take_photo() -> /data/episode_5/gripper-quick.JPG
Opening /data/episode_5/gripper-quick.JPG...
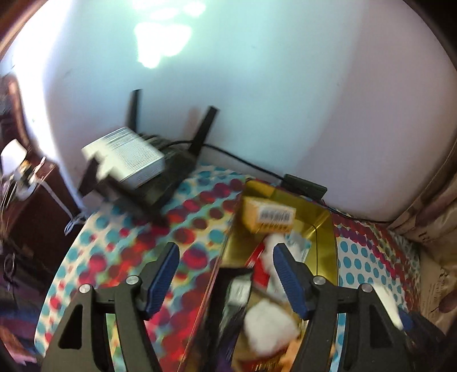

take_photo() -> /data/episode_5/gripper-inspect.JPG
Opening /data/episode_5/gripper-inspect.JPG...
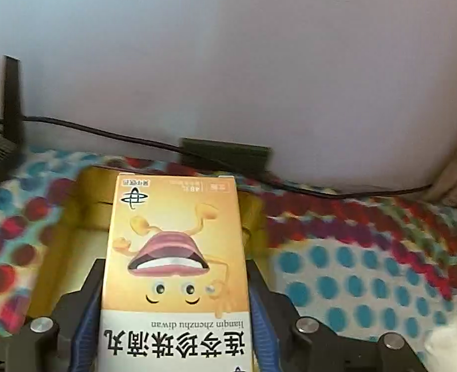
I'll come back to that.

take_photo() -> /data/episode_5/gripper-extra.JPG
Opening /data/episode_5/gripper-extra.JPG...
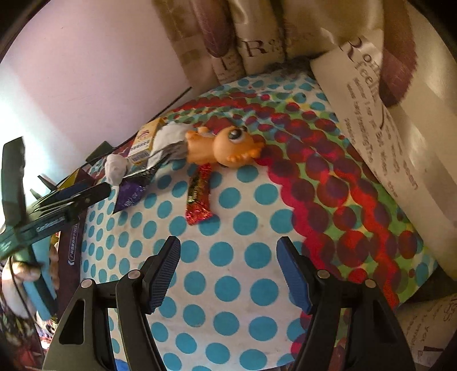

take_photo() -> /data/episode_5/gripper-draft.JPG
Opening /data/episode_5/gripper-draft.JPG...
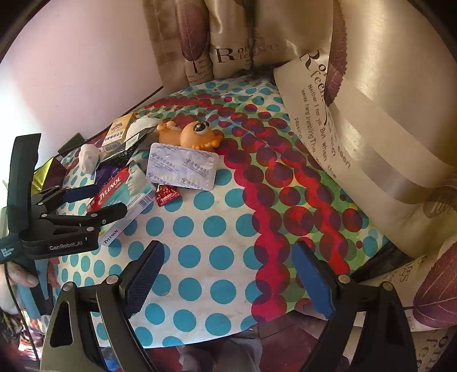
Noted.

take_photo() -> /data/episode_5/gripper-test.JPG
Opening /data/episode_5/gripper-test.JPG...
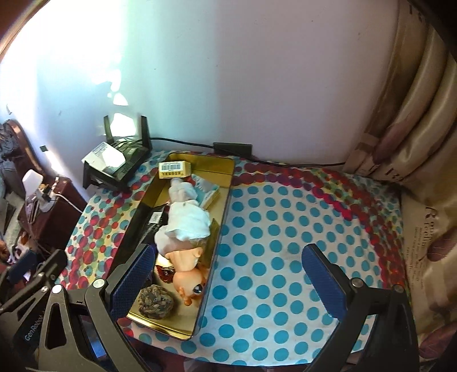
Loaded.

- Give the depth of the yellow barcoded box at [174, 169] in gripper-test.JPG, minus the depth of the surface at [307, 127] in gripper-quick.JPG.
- 4.8 cm
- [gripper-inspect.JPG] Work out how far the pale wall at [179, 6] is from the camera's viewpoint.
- About 21.9 cm
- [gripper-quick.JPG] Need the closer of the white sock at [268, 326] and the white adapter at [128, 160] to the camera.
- The white sock
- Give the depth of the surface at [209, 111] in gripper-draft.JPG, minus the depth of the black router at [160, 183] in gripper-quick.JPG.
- 4.6 cm
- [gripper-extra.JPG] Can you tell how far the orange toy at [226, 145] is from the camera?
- About 16.7 cm
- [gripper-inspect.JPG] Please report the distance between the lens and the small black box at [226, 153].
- About 33.0 cm
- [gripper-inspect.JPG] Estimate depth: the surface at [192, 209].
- About 12.3 cm
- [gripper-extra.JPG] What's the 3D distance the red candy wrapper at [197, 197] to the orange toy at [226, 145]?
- About 5.9 cm
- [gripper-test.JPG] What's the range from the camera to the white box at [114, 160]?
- About 34.3 cm
